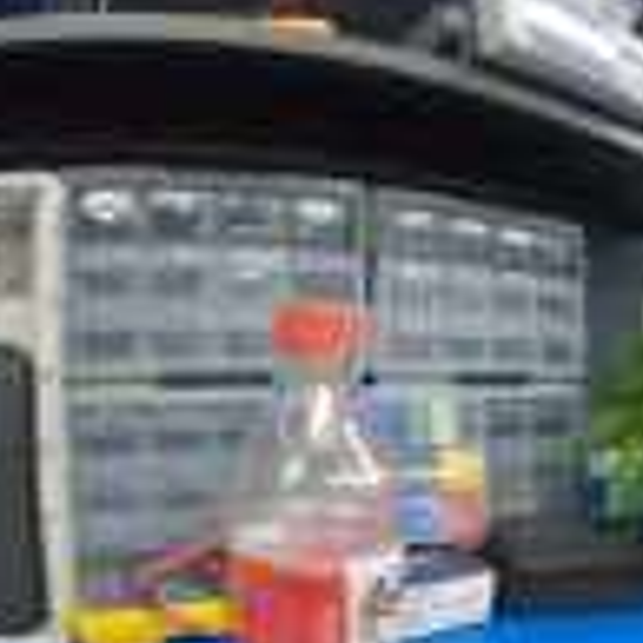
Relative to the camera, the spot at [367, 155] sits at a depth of 680 millimetres.
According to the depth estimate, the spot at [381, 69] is 404 millimetres from the camera.
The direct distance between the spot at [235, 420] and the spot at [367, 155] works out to 368 millimetres.
